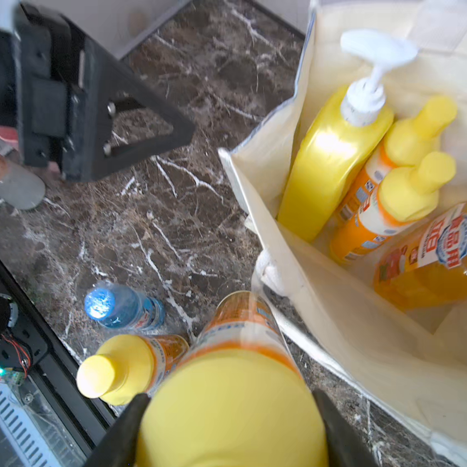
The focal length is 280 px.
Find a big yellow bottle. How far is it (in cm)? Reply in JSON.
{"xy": [351, 123], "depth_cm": 26.4}
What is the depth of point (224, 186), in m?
0.505
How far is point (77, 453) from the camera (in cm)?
39.9
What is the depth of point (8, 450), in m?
0.403
